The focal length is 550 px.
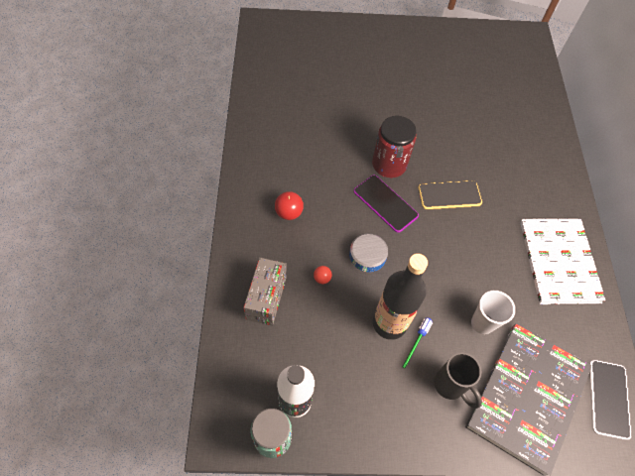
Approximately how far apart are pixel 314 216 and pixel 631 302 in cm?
81.4

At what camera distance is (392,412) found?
1099mm

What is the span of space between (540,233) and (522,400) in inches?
15.95

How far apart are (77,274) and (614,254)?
6.127 feet

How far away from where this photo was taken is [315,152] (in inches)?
55.05

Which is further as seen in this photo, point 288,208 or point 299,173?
point 299,173

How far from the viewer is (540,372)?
1125 millimetres

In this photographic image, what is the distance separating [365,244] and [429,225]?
178 mm

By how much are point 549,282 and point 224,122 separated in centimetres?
174.7

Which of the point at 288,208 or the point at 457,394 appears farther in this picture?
the point at 288,208

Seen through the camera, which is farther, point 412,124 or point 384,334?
point 412,124

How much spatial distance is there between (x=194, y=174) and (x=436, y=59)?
123.3 centimetres

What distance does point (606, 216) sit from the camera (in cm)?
148.3

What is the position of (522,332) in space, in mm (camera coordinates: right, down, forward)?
(434, 201, 1164)

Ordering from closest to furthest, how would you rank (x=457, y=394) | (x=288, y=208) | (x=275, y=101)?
(x=457, y=394) → (x=288, y=208) → (x=275, y=101)

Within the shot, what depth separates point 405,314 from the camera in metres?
1.038

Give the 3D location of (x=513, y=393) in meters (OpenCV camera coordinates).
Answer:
(0.393, 0.311, 1.102)

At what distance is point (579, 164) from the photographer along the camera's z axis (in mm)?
1417

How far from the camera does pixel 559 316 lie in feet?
3.977

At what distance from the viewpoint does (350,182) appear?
1.358 meters

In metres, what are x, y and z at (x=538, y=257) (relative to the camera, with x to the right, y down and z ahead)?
(0.507, 0.044, 1.264)

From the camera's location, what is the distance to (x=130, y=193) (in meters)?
2.347

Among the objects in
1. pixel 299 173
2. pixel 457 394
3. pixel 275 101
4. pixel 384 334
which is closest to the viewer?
pixel 457 394
